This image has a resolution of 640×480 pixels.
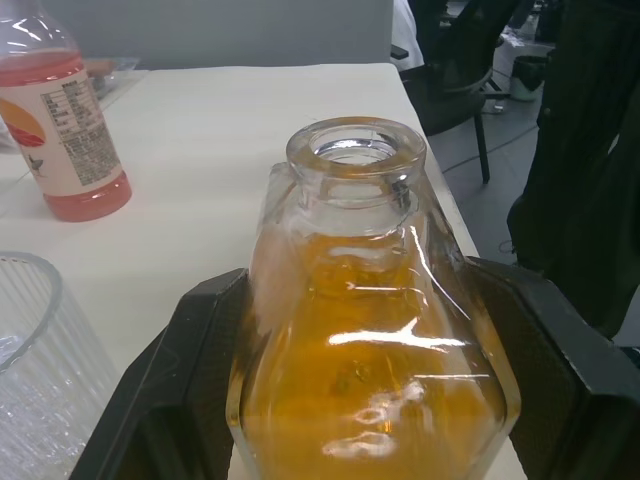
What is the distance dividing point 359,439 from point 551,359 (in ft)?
0.12

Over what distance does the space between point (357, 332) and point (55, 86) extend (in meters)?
0.28

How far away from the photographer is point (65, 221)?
0.30 m

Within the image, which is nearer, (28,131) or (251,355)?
(251,355)

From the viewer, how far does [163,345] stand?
68mm

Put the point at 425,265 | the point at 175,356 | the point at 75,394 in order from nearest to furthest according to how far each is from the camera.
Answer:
the point at 175,356, the point at 425,265, the point at 75,394

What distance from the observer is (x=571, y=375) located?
60mm

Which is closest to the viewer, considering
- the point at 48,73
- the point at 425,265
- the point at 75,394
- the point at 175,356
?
the point at 175,356

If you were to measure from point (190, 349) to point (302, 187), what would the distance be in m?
0.05

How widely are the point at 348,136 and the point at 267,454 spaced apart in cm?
7.7

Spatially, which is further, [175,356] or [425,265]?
[425,265]

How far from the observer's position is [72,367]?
119 mm

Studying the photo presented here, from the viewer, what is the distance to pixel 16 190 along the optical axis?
34.7 centimetres

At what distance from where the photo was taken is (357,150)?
0.10 m

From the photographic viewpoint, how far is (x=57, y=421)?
11.8cm

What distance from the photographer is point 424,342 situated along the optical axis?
0.07 meters

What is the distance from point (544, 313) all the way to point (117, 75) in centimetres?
63.7

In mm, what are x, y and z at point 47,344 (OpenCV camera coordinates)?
(-74, 29, 107)

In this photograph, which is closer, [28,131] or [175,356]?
[175,356]

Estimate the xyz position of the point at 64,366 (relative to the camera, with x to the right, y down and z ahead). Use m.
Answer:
(-0.075, 0.038, 0.115)

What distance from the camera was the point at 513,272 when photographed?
8.3 cm

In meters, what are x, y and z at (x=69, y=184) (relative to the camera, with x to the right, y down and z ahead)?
(-0.183, -0.040, 0.287)

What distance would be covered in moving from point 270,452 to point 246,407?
1.0cm
